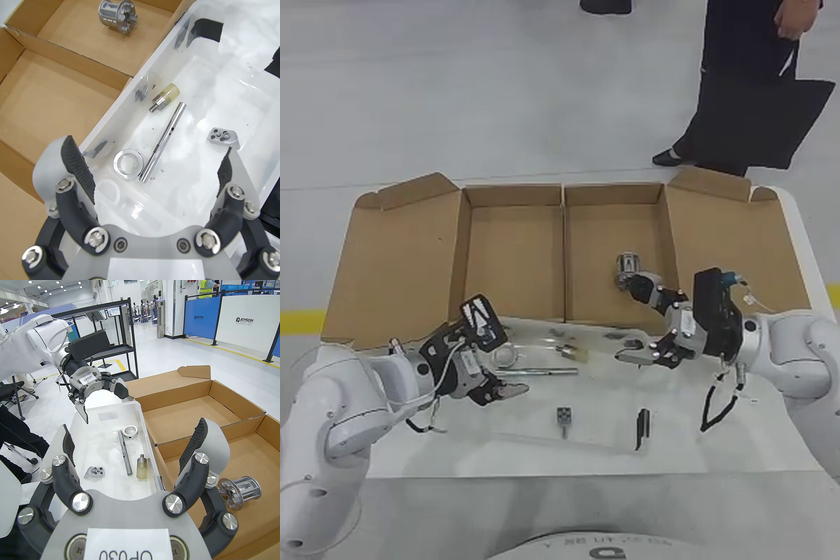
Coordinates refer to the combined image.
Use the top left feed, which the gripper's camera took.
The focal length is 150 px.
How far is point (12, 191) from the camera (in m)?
0.200
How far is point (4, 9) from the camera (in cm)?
42.3
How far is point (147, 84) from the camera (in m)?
0.210
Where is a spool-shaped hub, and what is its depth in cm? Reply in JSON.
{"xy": [117, 20], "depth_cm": 26.5}
